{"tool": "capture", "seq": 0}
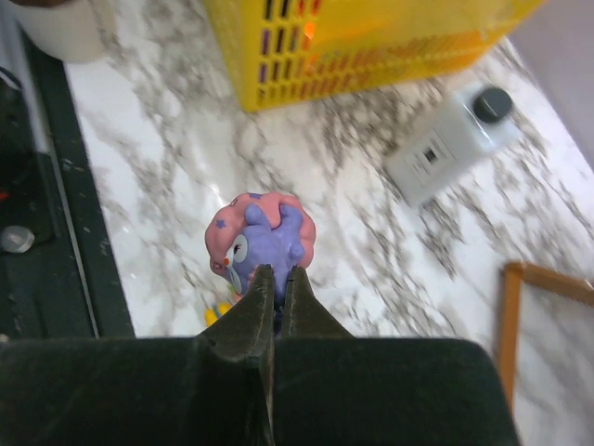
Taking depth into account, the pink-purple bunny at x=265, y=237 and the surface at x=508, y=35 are 70.9 cm apart.
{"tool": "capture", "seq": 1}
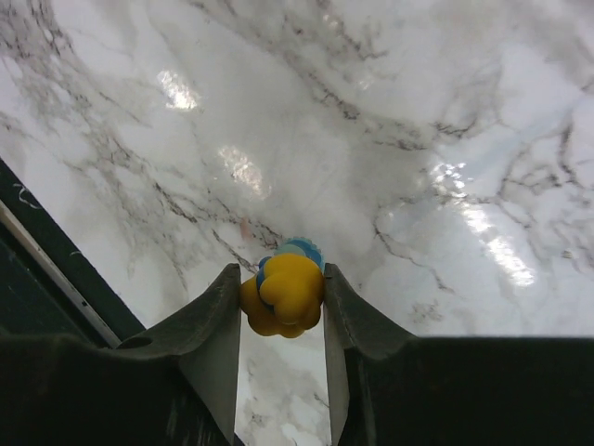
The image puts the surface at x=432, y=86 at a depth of 16.9 cm.
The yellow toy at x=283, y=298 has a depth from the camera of 12.2 cm.
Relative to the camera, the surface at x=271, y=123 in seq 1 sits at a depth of 18.4 cm.
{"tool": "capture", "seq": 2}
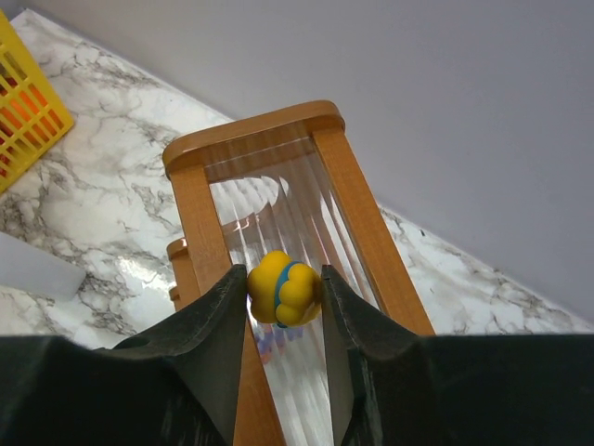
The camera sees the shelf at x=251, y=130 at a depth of 20.1 cm.
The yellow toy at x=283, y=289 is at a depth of 13.3 cm.
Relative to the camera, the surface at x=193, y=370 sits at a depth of 7.0 cm.
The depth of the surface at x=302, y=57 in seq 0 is 40.0 cm.
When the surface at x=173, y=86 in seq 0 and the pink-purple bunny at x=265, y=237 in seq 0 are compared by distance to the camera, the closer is the pink-purple bunny at x=265, y=237 in seq 0.
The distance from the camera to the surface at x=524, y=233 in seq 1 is 17.7 cm.
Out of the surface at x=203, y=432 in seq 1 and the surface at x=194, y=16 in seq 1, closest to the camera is the surface at x=203, y=432 in seq 1.
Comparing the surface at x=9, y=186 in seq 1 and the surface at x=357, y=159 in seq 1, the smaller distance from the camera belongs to the surface at x=357, y=159 in seq 1.
